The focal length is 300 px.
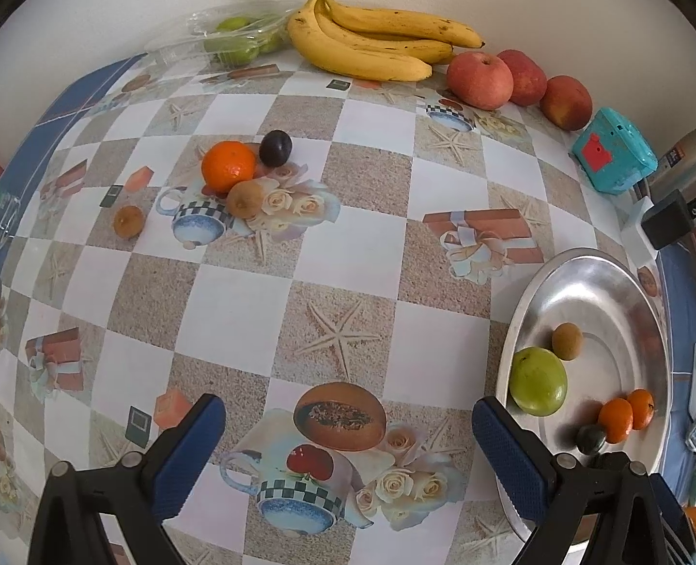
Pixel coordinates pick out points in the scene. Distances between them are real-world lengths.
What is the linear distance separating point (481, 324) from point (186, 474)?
185 millimetres

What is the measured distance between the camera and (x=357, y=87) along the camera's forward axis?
25.8 cm

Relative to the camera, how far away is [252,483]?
0.455 feet

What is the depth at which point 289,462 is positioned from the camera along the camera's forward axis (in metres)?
0.15

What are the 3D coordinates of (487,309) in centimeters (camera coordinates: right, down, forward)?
(9.5, 1.7, 18.8)

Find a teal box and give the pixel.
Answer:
(612, 151)

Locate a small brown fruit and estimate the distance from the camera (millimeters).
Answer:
(246,199), 182 millimeters

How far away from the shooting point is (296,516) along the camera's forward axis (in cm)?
13.4

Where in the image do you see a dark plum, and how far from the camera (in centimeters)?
(276,148), 19.9 centimeters

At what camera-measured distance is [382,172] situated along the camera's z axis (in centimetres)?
21.9

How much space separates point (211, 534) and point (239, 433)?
0.257ft

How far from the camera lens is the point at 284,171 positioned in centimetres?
21.6

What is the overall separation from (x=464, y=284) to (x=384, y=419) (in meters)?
0.10

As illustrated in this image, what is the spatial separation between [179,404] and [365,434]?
0.12 m

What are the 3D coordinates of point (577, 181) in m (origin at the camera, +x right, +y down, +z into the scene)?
(0.257, -0.121, 0.248)

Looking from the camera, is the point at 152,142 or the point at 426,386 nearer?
the point at 426,386

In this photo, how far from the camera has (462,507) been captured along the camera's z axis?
14.0 cm

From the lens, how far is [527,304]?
15.6cm

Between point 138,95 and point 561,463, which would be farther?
point 138,95

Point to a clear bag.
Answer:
[239, 40]
